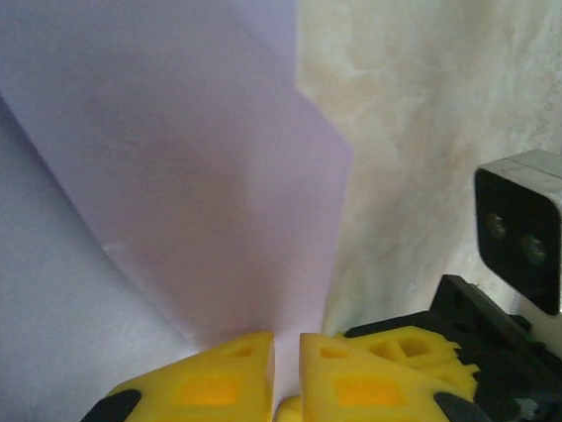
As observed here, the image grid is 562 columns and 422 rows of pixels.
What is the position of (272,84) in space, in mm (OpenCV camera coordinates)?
(-2, -30, 93)

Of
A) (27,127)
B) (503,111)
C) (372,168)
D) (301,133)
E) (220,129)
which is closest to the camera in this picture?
(27,127)

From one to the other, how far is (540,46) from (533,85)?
2.9cm

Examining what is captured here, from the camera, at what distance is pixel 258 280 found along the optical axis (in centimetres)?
11.1

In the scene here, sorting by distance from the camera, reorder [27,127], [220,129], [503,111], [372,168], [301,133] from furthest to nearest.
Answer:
[503,111] > [372,168] > [301,133] > [220,129] > [27,127]

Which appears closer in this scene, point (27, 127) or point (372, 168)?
point (27, 127)

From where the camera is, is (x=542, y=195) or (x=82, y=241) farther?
(x=542, y=195)

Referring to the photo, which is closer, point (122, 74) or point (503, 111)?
point (122, 74)

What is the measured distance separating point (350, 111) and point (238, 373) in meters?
0.084

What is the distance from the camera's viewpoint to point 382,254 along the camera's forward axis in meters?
0.169

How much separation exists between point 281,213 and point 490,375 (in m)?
0.085

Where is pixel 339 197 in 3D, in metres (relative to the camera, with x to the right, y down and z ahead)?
(0.020, -0.004, 0.130)

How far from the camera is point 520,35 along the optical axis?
0.764 feet

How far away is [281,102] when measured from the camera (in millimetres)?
97

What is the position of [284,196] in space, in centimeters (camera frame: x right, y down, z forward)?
(0.1, -0.4, 10.9)

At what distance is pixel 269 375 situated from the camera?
0.084 meters

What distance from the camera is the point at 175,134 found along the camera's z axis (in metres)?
0.078

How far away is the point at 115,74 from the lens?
66 mm

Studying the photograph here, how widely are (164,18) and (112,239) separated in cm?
4.2

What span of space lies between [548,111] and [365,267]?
32.8 centimetres

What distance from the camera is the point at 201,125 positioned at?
0.082 meters

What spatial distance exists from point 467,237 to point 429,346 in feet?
0.502

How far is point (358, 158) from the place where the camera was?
0.132 m
